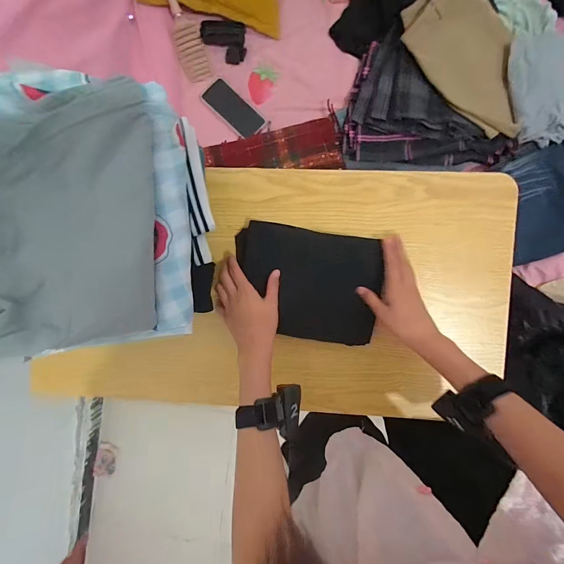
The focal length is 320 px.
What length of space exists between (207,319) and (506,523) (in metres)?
0.506

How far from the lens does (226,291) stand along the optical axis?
1.551 feet

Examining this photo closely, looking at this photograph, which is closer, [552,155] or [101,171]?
[101,171]

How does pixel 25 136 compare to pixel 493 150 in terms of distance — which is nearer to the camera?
pixel 25 136

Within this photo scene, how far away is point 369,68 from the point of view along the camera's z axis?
2.439 ft

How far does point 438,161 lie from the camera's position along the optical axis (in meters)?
0.746

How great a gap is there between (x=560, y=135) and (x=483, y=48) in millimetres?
273

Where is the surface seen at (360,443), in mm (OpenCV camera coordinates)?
(122, 254, 495)

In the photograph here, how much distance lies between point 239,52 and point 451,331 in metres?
0.811

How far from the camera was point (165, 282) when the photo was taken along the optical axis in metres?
0.345

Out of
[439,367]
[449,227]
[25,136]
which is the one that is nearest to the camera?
[25,136]

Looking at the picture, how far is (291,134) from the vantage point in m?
0.741

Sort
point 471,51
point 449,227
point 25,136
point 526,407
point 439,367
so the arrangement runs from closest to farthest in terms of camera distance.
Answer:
1. point 25,136
2. point 526,407
3. point 439,367
4. point 449,227
5. point 471,51

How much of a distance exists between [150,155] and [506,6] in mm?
915

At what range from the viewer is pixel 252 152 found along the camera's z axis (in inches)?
29.31

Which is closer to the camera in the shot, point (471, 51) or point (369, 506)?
point (369, 506)

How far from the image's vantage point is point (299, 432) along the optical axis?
0.692 meters

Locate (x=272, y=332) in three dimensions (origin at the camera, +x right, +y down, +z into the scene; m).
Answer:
(-0.013, 0.070, 0.440)

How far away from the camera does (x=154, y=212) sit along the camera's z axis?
32.1 centimetres

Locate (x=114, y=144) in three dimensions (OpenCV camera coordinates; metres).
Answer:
(-0.157, -0.129, 0.296)

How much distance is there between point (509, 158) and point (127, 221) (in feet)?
2.778

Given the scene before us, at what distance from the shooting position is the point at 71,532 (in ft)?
4.321

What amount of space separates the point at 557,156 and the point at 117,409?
178.6cm
